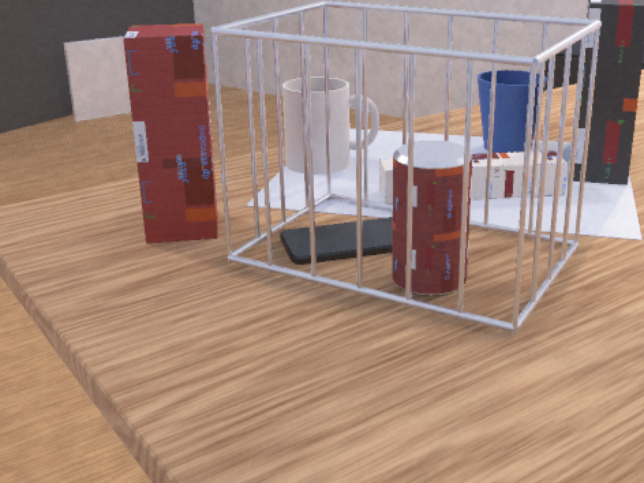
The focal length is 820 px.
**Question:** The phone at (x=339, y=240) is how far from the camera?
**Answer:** about 0.79 m

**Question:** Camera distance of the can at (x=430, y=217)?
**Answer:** about 0.67 m

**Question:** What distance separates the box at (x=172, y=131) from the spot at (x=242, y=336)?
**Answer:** about 0.23 m

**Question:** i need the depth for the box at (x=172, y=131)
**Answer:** about 0.78 m

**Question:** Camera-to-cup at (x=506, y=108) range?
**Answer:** about 1.01 m

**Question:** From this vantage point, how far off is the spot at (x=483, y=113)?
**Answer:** about 1.04 m

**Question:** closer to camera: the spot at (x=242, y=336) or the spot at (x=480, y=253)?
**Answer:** the spot at (x=242, y=336)

